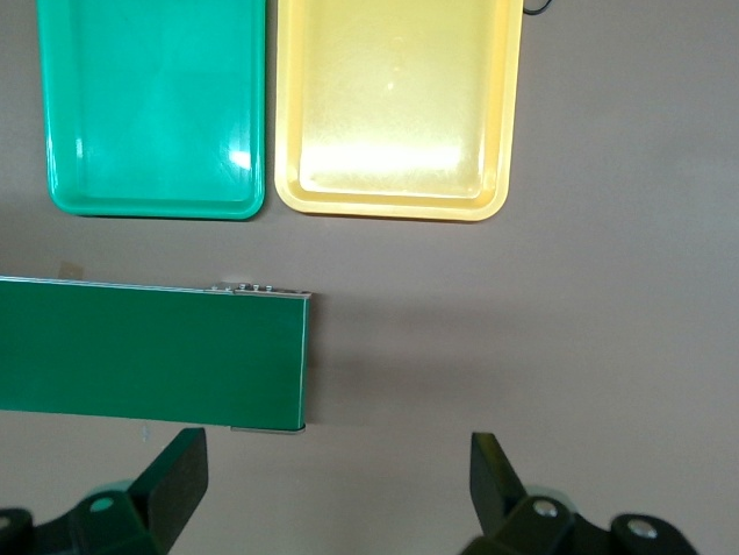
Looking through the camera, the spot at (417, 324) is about 551 millimetres away.
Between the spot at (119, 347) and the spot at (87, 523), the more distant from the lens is the spot at (119, 347).
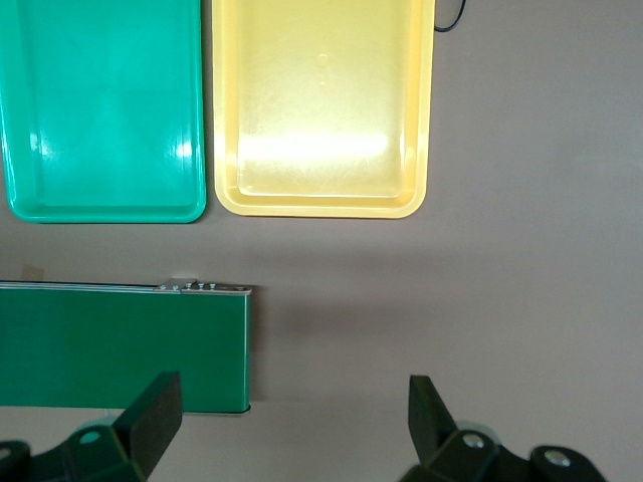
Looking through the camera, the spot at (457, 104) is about 499 millimetres away.
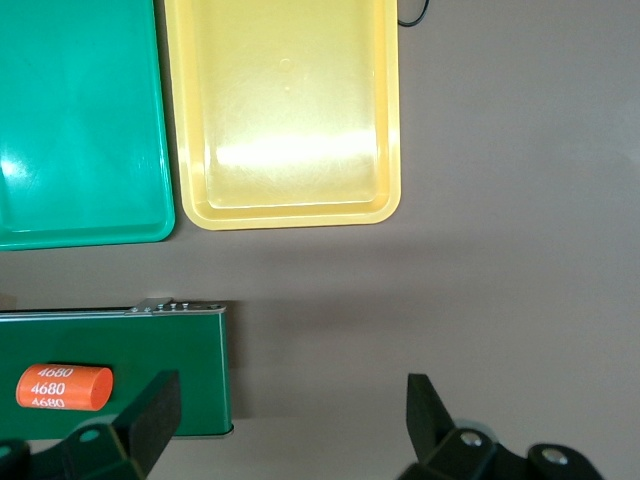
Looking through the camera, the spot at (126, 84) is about 474 millimetres away.
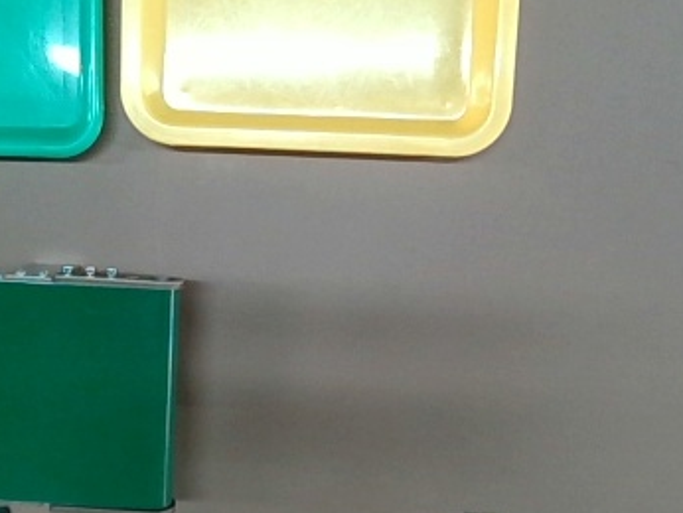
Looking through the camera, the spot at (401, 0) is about 533 millimetres away.
